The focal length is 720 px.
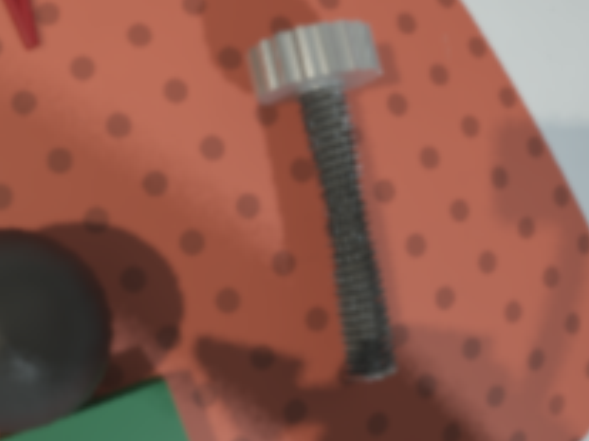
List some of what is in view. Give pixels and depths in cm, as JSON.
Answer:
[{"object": "bolt", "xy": [334, 155], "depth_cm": 25.4}, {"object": "ball", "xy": [9, 328], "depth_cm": 18.2}]

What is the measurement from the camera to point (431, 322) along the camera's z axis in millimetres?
297

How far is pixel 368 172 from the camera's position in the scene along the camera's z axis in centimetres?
29.2

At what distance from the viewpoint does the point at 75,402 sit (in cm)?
20.4

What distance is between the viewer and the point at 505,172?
31.3 centimetres
